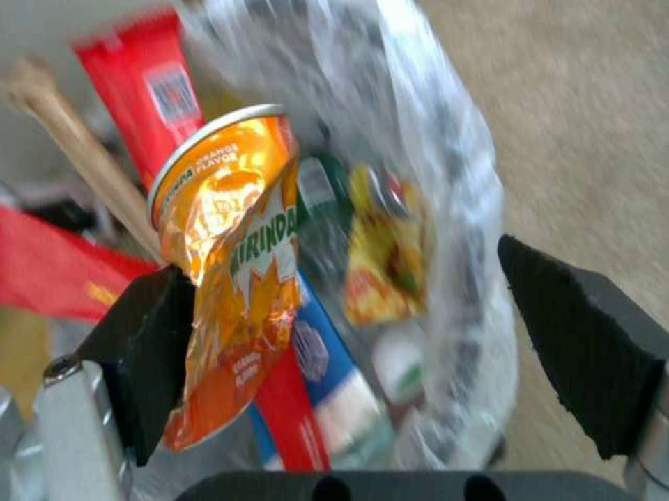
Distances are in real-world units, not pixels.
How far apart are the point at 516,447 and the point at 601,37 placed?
0.54m

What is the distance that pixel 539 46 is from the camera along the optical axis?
597 millimetres

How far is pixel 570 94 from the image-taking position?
0.53 meters

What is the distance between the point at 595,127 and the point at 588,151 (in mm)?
39

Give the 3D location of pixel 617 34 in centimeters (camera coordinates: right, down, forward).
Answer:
(46.9, -26.6, 55.7)

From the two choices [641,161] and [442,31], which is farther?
[442,31]

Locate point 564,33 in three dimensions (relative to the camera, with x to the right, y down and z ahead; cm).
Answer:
(40.6, -28.6, 59.3)

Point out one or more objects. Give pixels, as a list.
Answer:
- crushed orange can [230,229]

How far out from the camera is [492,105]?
1.852 ft

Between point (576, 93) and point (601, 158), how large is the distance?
110 millimetres

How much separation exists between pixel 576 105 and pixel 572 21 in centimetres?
17.4

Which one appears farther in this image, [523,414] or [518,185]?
[518,185]

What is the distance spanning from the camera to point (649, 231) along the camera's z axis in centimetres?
40.1

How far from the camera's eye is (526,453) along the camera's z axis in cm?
33.9

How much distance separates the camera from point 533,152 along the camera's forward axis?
19.60 inches

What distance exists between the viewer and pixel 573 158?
476 millimetres

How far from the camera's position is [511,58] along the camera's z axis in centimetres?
60.2

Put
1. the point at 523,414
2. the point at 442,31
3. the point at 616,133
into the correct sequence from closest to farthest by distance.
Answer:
1. the point at 523,414
2. the point at 616,133
3. the point at 442,31
